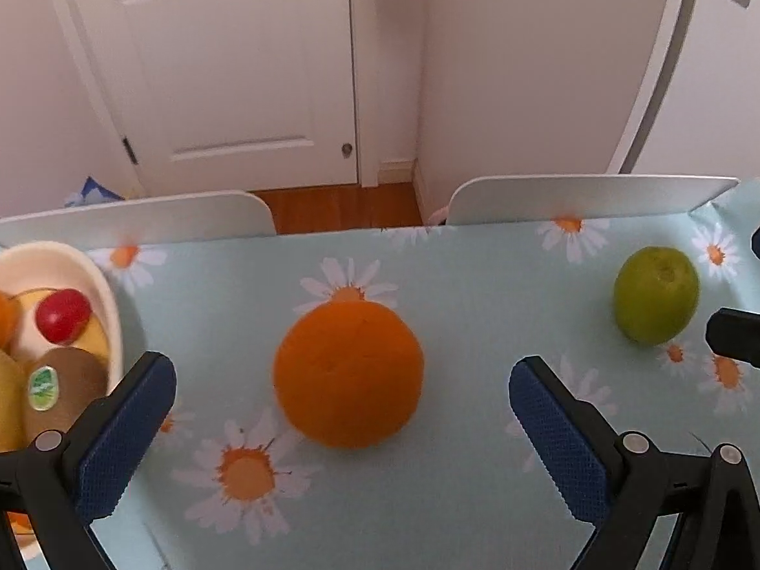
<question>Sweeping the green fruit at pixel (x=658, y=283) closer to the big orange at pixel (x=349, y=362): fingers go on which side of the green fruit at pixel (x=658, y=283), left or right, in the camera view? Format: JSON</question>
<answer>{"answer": "right"}</answer>
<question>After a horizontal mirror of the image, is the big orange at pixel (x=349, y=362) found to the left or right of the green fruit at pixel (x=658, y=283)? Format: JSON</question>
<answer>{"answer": "right"}</answer>
